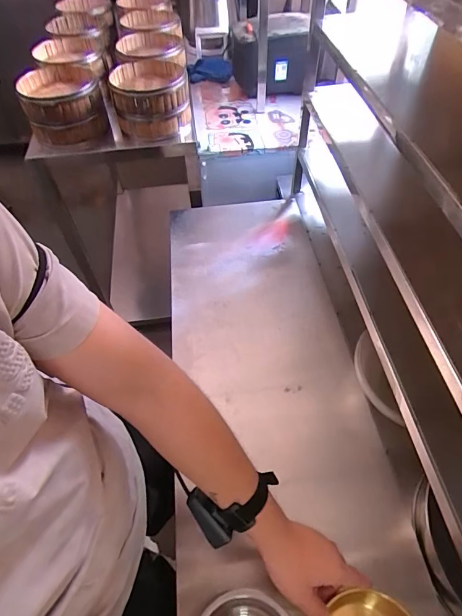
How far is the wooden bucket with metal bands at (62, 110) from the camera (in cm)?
105.1
